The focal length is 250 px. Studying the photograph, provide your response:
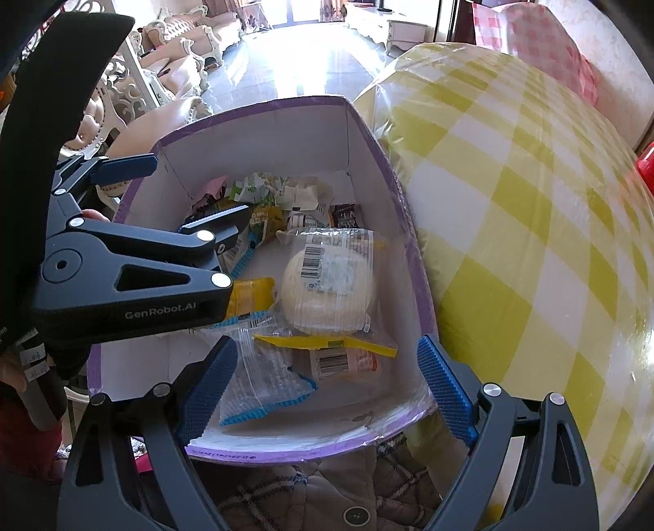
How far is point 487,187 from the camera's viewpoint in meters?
0.156

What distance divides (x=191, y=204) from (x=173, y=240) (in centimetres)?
27.7

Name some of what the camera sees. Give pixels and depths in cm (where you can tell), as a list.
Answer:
- clear barcoded wrapper (328, 281)
- yellow checked cloth (531, 228): 14.1 cm

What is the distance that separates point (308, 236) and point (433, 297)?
3.85 inches

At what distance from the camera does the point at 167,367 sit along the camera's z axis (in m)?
0.229

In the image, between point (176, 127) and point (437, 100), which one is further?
point (176, 127)

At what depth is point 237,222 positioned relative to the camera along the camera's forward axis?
0.441ft

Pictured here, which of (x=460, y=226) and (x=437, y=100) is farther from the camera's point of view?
(x=437, y=100)

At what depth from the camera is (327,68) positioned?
183.4cm

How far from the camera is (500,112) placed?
0.207 metres

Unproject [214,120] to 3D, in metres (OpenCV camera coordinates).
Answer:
(-0.140, -0.186, 0.246)

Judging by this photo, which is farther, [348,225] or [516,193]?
[348,225]

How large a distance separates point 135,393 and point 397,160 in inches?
12.52

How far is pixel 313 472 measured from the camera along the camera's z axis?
0.696 ft

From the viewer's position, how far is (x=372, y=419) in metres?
0.140

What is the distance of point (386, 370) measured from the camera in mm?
177

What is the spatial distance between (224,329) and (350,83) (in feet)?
7.291

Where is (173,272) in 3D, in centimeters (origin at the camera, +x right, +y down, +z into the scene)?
(-5.7, 0.0, 8.1)
